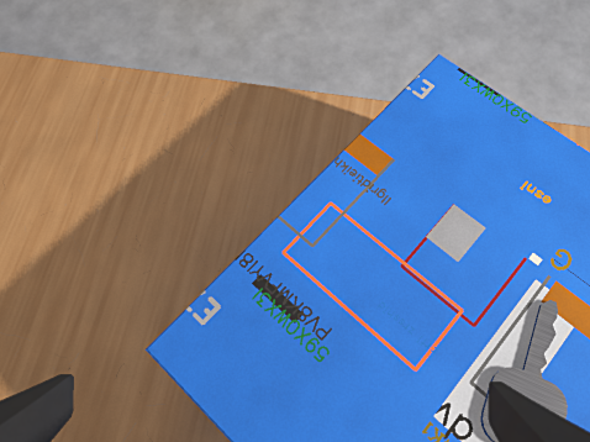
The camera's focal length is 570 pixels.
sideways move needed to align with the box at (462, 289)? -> 6.6 centimetres right
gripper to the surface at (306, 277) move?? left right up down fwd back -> 0.4 centimetres right, 1.0 centimetres up, 8.7 centimetres forward
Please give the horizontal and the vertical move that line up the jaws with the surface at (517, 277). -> 8.8 centimetres right, 1.1 centimetres up
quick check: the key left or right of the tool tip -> Right
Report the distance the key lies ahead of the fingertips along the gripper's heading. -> Approximately 6.5 centimetres
